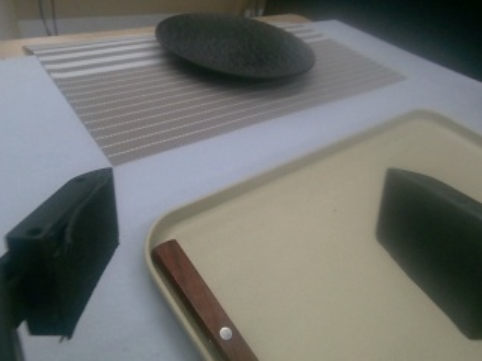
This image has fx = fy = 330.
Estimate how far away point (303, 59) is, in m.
0.423
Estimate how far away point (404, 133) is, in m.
0.351
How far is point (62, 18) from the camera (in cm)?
142.5
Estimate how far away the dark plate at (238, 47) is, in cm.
42.5
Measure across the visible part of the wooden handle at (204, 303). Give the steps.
Actual size ~ 1.4 cm
Opposite edges: (191, 312), (215, 296)
Apparent size = sqrt((215 - 191)**2 + (312 - 296)**2) = 29 px
